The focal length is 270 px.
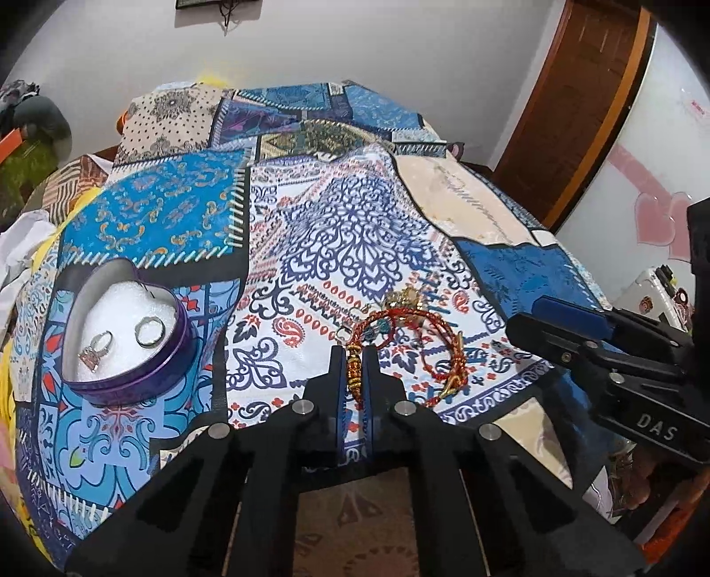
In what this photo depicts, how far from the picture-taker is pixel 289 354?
0.128 m

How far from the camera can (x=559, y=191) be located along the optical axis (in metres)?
1.309

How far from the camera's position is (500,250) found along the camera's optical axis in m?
0.236

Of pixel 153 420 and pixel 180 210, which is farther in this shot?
pixel 180 210

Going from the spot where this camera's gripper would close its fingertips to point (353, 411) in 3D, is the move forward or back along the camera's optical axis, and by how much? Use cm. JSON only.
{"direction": "back", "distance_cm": 2.3}

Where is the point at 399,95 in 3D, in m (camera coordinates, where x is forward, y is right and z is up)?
(1.312, 0.255, 1.128)

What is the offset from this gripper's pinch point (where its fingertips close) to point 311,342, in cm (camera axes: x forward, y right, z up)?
(0.4, -2.2, 0.6)

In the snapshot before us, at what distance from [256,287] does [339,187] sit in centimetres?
11.4

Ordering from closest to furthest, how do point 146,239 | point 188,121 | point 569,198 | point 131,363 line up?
point 131,363, point 146,239, point 188,121, point 569,198

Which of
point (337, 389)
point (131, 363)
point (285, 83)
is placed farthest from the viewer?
point (285, 83)

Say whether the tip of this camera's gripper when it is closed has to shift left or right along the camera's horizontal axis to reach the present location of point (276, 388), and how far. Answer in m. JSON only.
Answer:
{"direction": "left", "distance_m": 0.036}

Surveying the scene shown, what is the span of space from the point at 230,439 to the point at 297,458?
0.019 m

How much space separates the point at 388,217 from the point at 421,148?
436mm

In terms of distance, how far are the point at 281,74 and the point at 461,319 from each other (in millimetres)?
1461

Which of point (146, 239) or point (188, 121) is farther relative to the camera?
point (188, 121)

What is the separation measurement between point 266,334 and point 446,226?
0.176 m

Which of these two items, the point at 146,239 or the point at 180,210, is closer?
the point at 146,239

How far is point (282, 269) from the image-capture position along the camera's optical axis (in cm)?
15.7

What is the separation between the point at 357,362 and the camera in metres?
0.125

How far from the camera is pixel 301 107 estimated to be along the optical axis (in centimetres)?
59.3

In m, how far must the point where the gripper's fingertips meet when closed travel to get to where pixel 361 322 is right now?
0.020

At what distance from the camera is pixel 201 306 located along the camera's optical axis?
0.172 m

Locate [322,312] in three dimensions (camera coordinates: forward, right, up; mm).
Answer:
(146, -18, -14)

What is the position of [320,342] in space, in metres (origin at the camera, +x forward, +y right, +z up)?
(0.136, -0.018, -0.029)

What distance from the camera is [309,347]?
13.2cm

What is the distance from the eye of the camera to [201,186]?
0.799 feet

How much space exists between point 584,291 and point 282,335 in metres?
0.322
